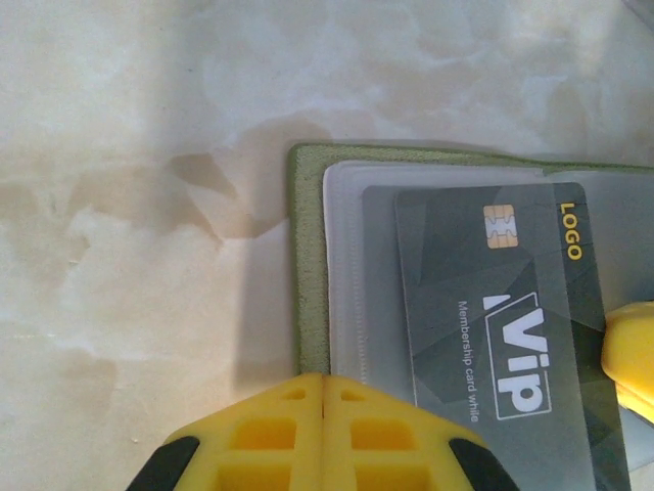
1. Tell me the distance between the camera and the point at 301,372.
9.7 centimetres
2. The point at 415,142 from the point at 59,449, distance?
10.9 centimetres
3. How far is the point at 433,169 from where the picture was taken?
10.7 centimetres
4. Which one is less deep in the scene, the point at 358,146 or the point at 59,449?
the point at 59,449
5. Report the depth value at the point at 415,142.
11.1 centimetres
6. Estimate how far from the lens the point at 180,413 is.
8.7 centimetres
